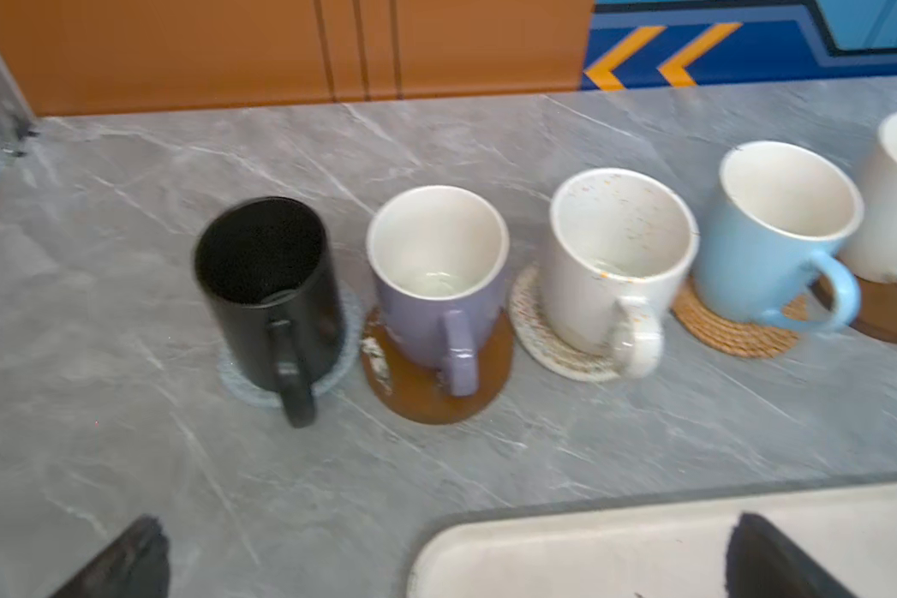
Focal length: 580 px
Tell me the sideways offset of the lavender mug seen at <439, 236> relative to the end effector. Answer in millimeters. A rough figure will do. Positive means left. Answer: 4
The woven round coaster seen at <741, 340>: nearer than 270 mm to the end effector's fingertips? Answer yes or no. Answer: no
How far ahead of the fingertips is the lavender mug seen at <439, 236>, measured along the gripper's pointing direction? Answer in millimeters. A rough figure will do. Answer: 301
Going 500 mm along the direction the fingers point: short of the black mug seen at <261, 258> still? Answer yes or no. Answer: no
